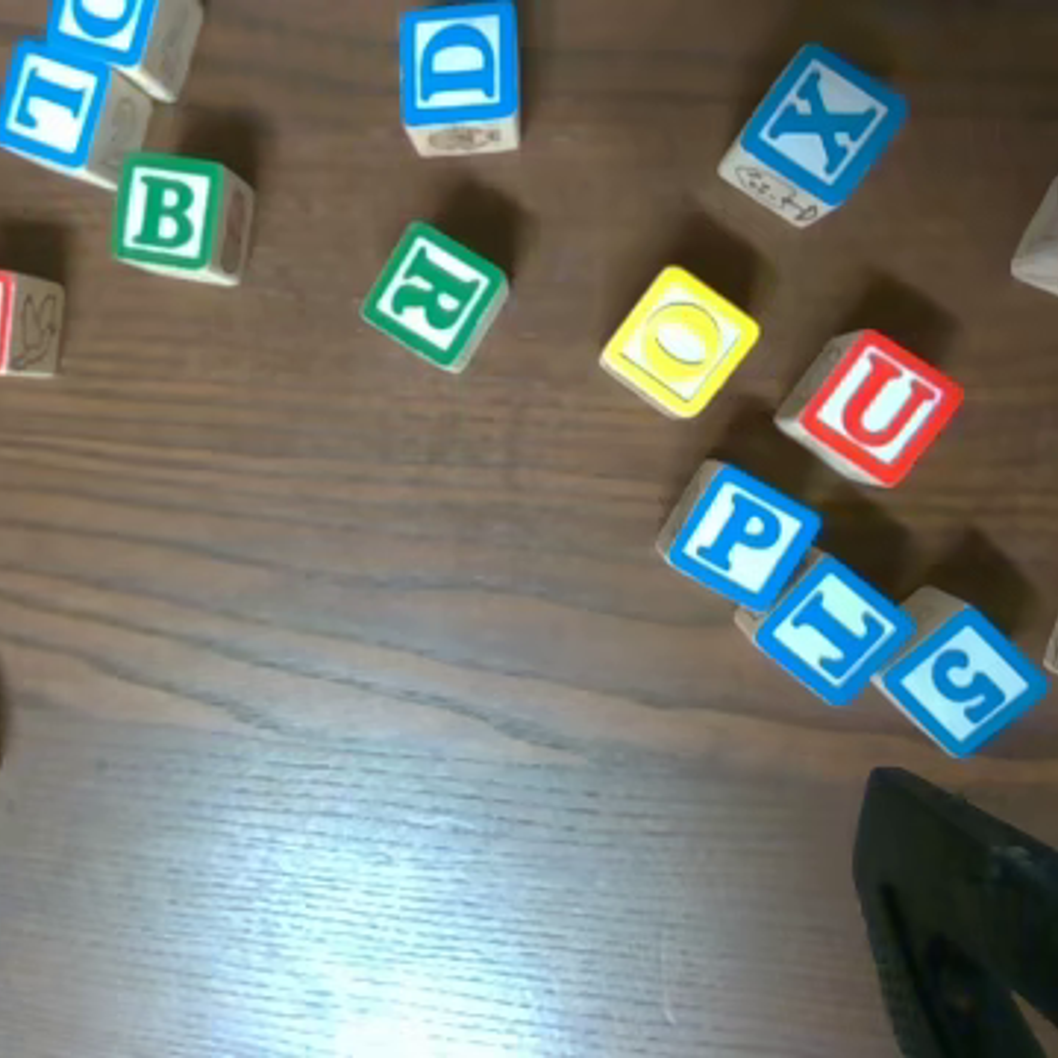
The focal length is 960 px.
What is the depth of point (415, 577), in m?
0.30
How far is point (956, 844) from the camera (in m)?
0.08
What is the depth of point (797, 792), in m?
0.28
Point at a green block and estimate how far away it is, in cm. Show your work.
Location: (442, 289)
Edges: (385, 267), (488, 328)
Size in the image = sqrt((488 - 385)^2 + (328 - 267)^2) = 120 px
True size ≈ 3.3 cm
Depth = focal length * true size / size in the image = 960 * 3.3 / 120 = 26.4 cm
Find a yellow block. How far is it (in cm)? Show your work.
Location: (683, 339)
Edges: (643, 394), (717, 295)
Size in the image = sqrt((717 - 643)^2 + (394 - 295)^2) = 124 px
True size ≈ 3.1 cm
Depth = focal length * true size / size in the image = 960 * 3.1 / 124 = 24.0 cm
